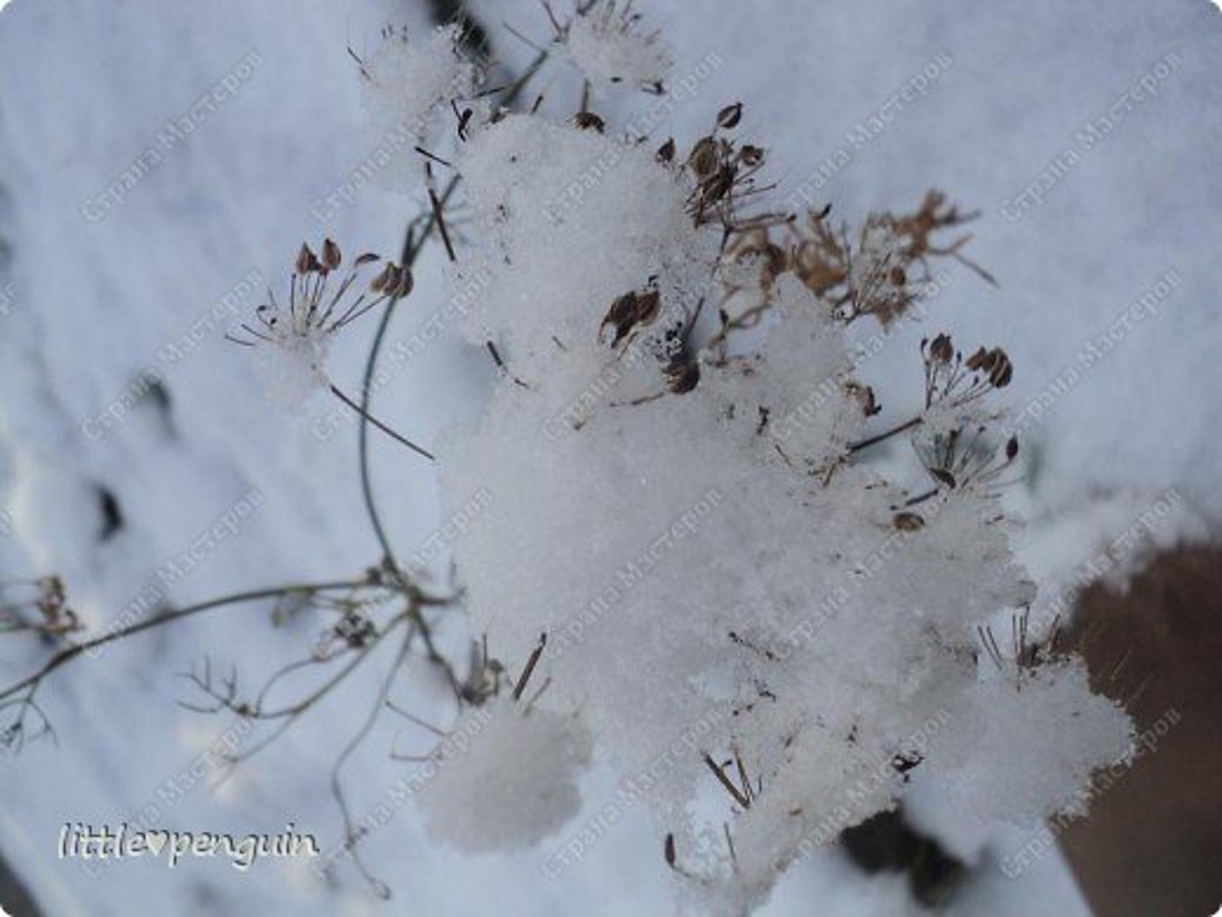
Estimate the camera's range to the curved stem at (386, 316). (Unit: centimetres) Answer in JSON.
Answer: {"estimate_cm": 25.3}
